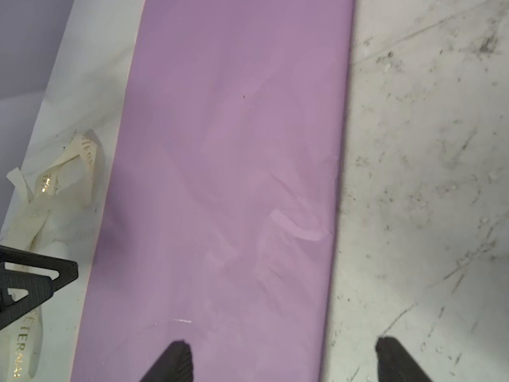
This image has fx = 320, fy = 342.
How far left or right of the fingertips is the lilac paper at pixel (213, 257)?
43 mm to the left

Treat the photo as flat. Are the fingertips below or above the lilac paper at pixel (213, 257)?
Below

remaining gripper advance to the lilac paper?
Roughly 110 mm

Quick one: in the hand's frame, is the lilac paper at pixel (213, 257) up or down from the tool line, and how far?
60 mm down

